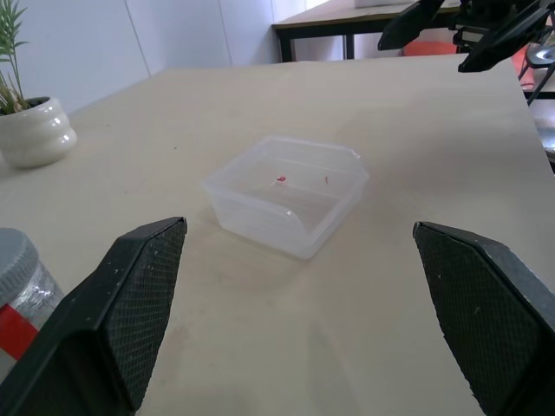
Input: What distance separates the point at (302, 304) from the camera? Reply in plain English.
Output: The image puts the point at (302, 304) at a depth of 0.201m.
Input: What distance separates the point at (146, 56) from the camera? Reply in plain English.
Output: The image puts the point at (146, 56) at a depth of 0.830m.
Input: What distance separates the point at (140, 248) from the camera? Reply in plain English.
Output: The image puts the point at (140, 248) at a depth of 0.073m.
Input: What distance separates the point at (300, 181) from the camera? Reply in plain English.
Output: The image puts the point at (300, 181) at a depth of 0.308m.
